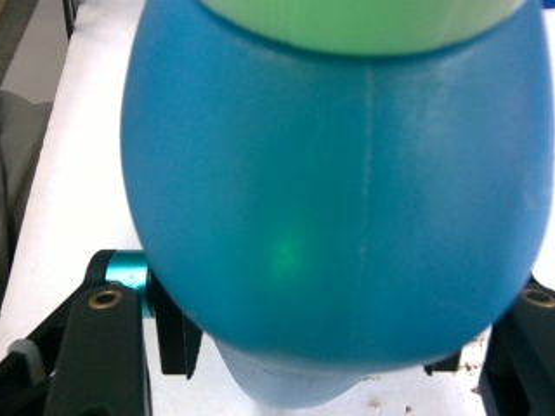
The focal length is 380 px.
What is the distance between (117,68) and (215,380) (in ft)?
0.74

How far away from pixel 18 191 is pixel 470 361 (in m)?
0.31

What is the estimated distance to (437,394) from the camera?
178 millimetres

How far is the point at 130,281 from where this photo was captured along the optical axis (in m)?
0.08

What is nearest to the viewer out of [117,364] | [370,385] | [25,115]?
[117,364]

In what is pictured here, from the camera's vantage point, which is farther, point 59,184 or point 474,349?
point 59,184

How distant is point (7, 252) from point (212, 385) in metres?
0.18

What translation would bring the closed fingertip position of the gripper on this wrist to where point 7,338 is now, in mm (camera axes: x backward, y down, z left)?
(-70, 60, 139)

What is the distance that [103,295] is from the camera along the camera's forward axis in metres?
0.07

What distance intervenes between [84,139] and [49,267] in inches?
3.49

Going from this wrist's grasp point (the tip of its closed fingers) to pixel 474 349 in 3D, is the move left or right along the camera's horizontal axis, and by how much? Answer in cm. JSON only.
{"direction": "right", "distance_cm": 9.3}

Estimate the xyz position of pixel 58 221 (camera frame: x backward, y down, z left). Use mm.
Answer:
(-213, 8, 129)

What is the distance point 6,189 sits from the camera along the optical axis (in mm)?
263

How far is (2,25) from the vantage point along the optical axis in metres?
1.28

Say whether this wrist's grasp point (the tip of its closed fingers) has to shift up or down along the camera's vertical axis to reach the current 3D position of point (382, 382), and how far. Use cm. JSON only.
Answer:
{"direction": "down", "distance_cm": 7.5}

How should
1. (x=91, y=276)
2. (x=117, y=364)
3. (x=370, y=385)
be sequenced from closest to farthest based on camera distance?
(x=117, y=364) < (x=91, y=276) < (x=370, y=385)

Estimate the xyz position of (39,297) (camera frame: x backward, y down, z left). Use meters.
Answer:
(-0.193, 0.048, 0.127)

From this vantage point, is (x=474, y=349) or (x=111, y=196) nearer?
(x=474, y=349)

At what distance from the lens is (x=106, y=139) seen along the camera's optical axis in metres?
0.24

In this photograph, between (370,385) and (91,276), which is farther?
(370,385)

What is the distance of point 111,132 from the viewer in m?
0.24

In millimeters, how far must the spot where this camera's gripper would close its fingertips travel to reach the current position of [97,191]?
158

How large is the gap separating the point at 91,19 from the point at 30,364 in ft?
1.04

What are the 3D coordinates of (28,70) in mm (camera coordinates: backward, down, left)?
(-1180, -452, 814)

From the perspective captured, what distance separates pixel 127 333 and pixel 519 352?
0.212ft

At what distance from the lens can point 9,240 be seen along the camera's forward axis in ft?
0.84

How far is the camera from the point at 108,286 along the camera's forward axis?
0.07 meters
